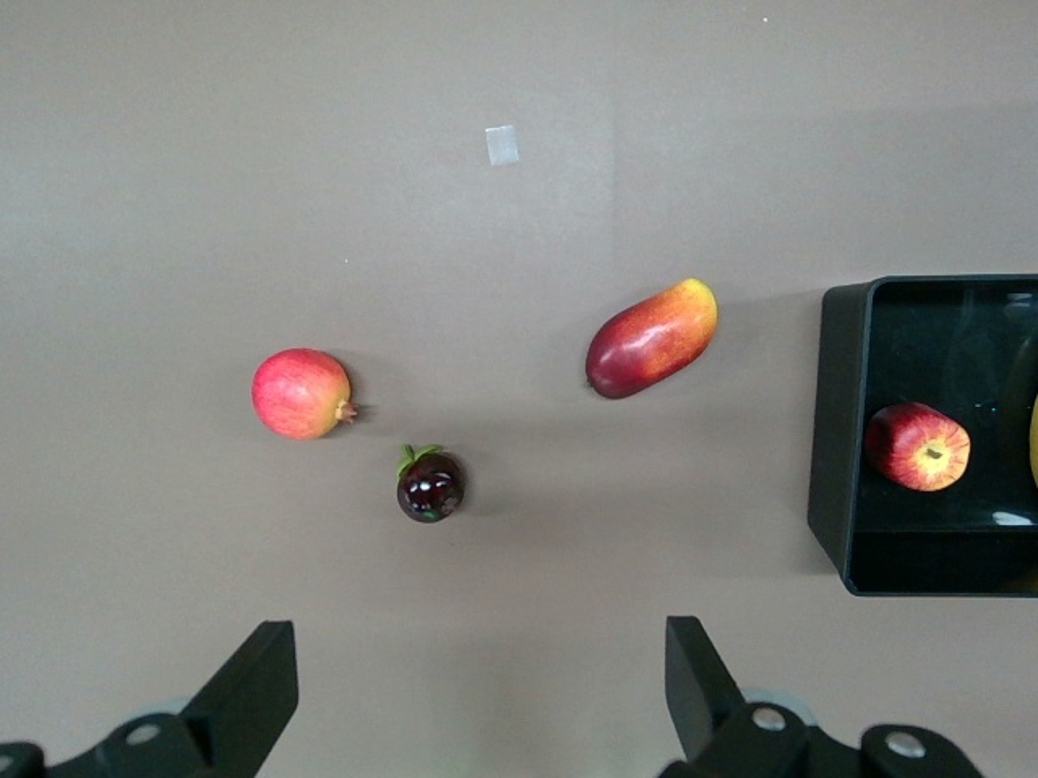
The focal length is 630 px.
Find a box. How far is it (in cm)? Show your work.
Location: (943, 341)
Edge pixels: (922, 277), (922, 594)
Size in the image = 594 - 277 = 317 px
Physical size ≈ 25.4 cm
Depth = focal length × physical size / size in the image = 630 × 25.4 / 317 = 50.5 cm
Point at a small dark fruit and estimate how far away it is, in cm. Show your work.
Location: (430, 477)
Edge pixels: (431, 446), (431, 522)
Size in the image = 522 - 446 = 76 px
Physical size ≈ 6.5 cm
Depth = focal length × physical size / size in the image = 630 × 6.5 / 76 = 53.9 cm
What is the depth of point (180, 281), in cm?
55.6
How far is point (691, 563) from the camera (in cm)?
58.1
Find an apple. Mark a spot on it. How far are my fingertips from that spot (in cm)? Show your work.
Where the fingertips would meet: at (484, 633), depth ≈ 16.4 cm
Apple: at (917, 446), depth ≈ 48.8 cm
Ahead = object depth - fingertip depth = 48.8 - 16.4 = 32.4 cm
Right of the fingertips ≈ 31.8 cm
Down from the fingertips ≈ -2.3 cm
Distance = √(ahead² + right² + down²) = √(32.4² + 31.8² + (-2.3)²) = 45.5 cm
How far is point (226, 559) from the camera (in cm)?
60.8
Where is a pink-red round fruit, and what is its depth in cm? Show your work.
Location: (300, 388)
Edge pixels: (254, 409), (347, 378)
Size in the image = √((347 - 254)² + (409 - 378)²) = 98 px
Physical size ≈ 7.7 cm
Depth = focal length × physical size / size in the image = 630 × 7.7 / 98 = 49.5 cm
